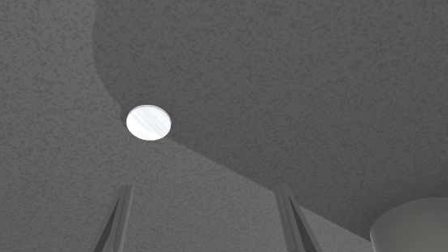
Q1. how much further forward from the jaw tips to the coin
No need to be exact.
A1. approx. 4 centimetres

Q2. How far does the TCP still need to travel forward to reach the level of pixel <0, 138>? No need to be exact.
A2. approx. 4 centimetres

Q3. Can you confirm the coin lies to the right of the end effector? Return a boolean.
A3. false

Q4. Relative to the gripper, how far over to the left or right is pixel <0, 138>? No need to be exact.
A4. 10 centimetres to the left

